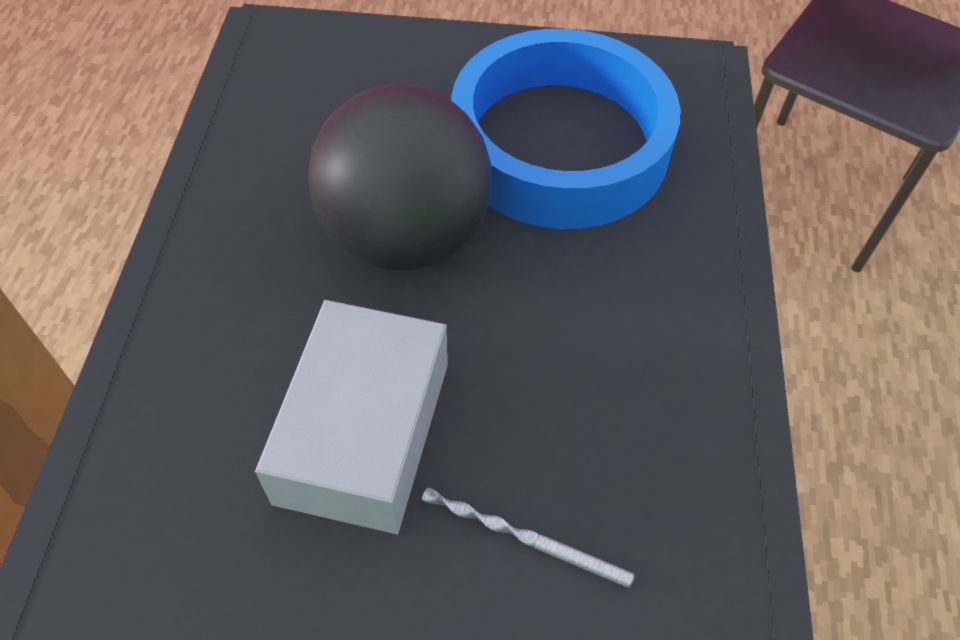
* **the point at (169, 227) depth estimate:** 34.4 centimetres
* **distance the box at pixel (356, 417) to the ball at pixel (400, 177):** 7.9 centimetres
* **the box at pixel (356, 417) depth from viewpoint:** 26.8 centimetres
